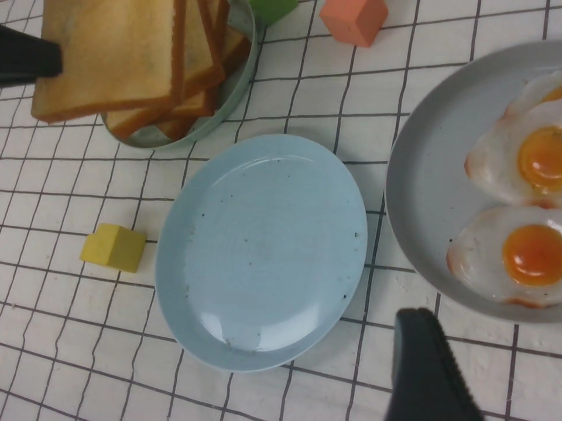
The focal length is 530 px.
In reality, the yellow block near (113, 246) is 5 cm wide.
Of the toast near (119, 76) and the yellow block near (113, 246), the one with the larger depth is the yellow block.
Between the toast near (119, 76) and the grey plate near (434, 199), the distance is 24 cm.
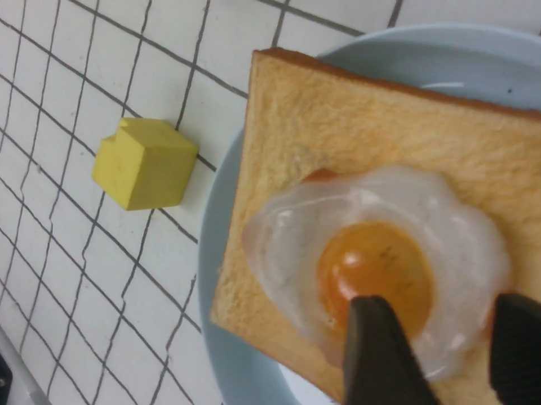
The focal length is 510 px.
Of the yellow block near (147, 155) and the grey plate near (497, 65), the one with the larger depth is the yellow block.
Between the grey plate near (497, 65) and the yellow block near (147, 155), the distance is 15 cm.
